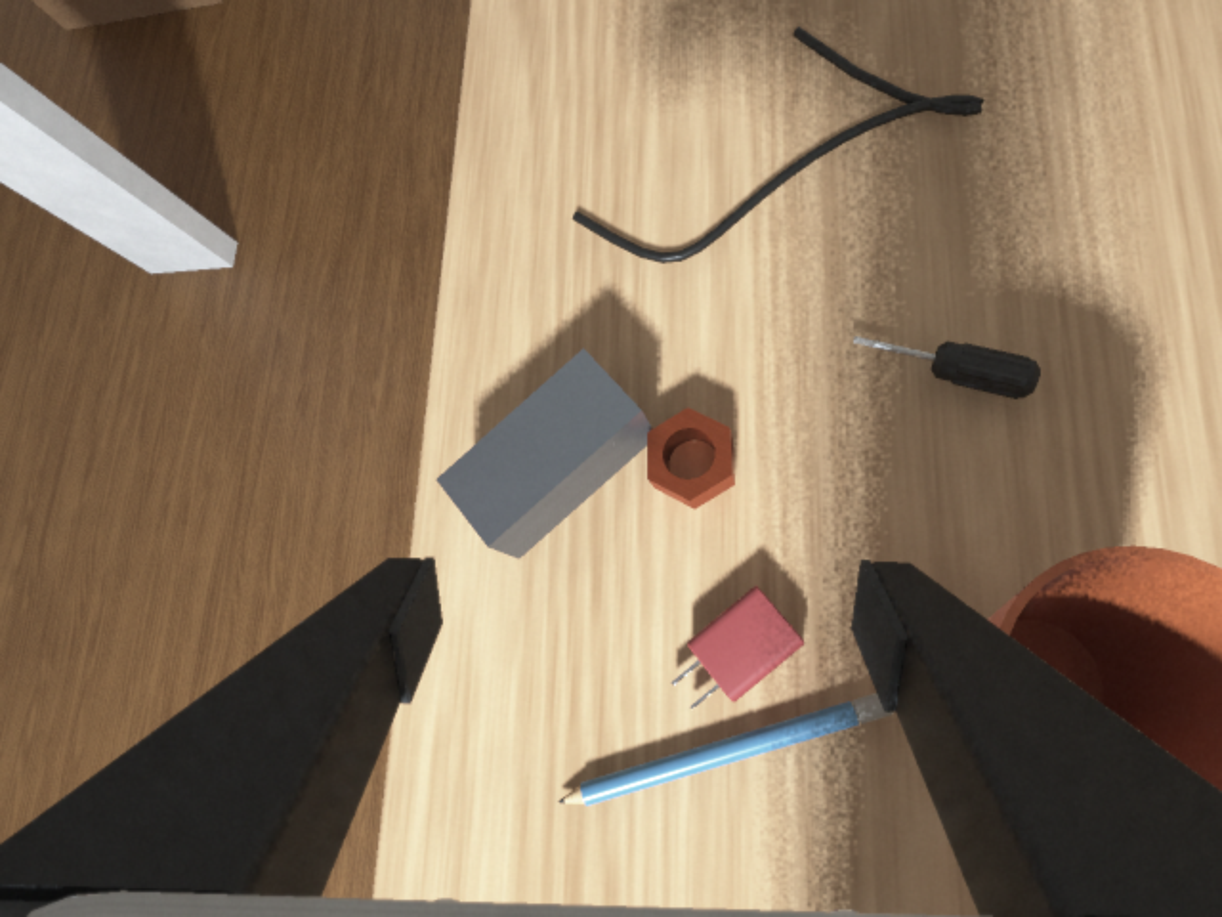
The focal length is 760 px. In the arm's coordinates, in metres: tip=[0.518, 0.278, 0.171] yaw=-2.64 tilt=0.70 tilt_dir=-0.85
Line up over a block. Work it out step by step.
Block: at (547, 457)
Spot straight below the gripper: (729, 633)
Gap right in the picture ≈ -0.077 m
Gap up in the picture ≈ 0.076 m
Picture right, in the arm's axes = (cos(yaw), sin(yaw)) = (cos(-2.64), sin(-2.64)) = (-0.877, -0.481)
Picture up, in the arm's axes = (-sin(yaw), cos(yaw)) = (0.481, -0.877)
Move = gap right × picture right + gap up × picture up = -0.077 × (-0.877, -0.481) + 0.076 × (0.481, -0.877) = (0.104, -0.030) m
Goal = tip + move = (0.518, 0.278) + (0.104, -0.030) = (0.622, 0.248) m
Distance to move = √(0.104² + (-0.030)²) = 0.108 m
Already lined up (within 0.02 m)? 0.108 ≥ 0.02, so no
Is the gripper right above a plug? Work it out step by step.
Plug: at (743, 644)
Spot straight below the gripper: (729, 633)
Gap right in the picture ≈ 0.006 m
Gap up in the picture ≈ -0.004 m
Picture right, in the arm's axes = (cos(yaw), sin(yaw)) = (cos(-2.64), sin(-2.64)) = (-0.877, -0.481)
Picture up, in the arm's axes = (-sin(yaw), cos(yaw)) = (0.481, -0.877)
Move = gap right × picture right + gap up × picture up = 0.006 × (-0.877, -0.481) + (-0.004) × (0.481, -0.877) = (-0.007, 0.001) m
Goal = tip + move = (0.518, 0.278) + (-0.007, 0.001) = (0.511, 0.279) m
Distance to move = √((-0.007)² + 0.001²) = 0.007 m
Lined up (within 0.02 m)? 0.007 < 0.02, so yes
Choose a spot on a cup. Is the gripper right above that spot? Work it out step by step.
Cup: at (1135, 640)
Spot straight below the gripper: (729, 633)
Gap right in the picture ≈ 0.144 m
Gap up in the picture ≈ -0.003 m
Picture right, in the arm's axes = (cos(yaw), sin(yaw)) = (cos(-2.64), sin(-2.64)) = (-0.877, -0.481)
Picture up, in the arm's axes = (-sin(yaw), cos(yaw)) = (0.481, -0.877)
Move = gap right × picture right + gap up × picture up = 0.144 × (-0.877, -0.481) + (-0.003) × (0.481, -0.877) = (-0.128, -0.067) m
Goal = tip + move = (0.518, 0.278) + (-0.128, -0.067) = (0.390, 0.211) m
Distance to move = √((-0.128)² + (-0.067)²) = 0.144 m
Lined up (within 0.02 m)? 0.144 ≥ 0.02, so no
